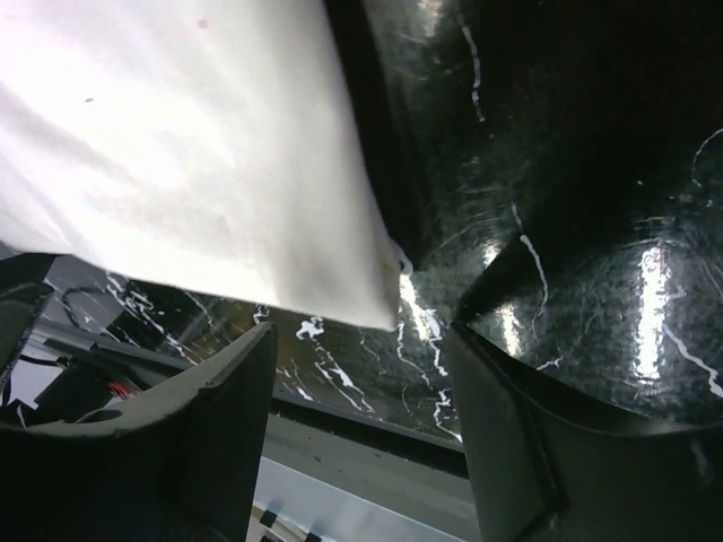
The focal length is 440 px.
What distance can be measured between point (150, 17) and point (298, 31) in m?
0.040

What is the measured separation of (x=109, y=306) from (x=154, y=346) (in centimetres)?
4.7

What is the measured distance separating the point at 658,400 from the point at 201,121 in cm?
15.8

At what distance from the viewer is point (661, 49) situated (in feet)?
0.240

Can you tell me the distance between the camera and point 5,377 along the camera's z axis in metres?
0.259

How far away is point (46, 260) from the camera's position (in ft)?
0.994

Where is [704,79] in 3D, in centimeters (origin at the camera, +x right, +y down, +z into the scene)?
(5.7, -3.3, 7.3)

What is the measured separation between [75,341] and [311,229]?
48.0 centimetres

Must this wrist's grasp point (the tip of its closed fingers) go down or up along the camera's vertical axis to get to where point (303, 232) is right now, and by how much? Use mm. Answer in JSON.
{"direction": "up", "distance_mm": 32}

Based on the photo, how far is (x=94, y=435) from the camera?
5.5cm

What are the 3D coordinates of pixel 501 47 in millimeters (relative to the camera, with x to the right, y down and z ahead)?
(26, -44, 84)

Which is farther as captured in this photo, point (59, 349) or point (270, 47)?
point (59, 349)

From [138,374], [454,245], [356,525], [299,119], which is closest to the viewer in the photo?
[299,119]

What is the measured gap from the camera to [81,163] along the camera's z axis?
16.1cm

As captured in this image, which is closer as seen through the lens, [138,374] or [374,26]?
[374,26]

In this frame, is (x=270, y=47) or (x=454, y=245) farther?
(x=454, y=245)

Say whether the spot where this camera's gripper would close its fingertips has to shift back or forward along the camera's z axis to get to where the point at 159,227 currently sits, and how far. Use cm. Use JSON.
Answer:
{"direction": "forward", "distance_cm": 1.9}

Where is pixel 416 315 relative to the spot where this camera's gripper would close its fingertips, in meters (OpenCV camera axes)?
(0.020, -0.005, 0.010)

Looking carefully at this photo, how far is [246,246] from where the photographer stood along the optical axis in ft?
0.494

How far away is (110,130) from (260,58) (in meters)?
0.074

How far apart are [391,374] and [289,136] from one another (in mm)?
125

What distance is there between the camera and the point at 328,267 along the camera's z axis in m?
0.135

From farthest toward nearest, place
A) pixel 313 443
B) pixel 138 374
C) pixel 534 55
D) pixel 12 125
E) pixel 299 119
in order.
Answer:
1. pixel 138 374
2. pixel 313 443
3. pixel 12 125
4. pixel 299 119
5. pixel 534 55

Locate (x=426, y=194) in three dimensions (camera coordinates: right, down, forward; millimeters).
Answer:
(16, -22, 118)

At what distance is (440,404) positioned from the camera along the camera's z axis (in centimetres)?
20.1

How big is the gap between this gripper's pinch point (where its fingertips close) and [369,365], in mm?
60

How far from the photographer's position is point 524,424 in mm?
76
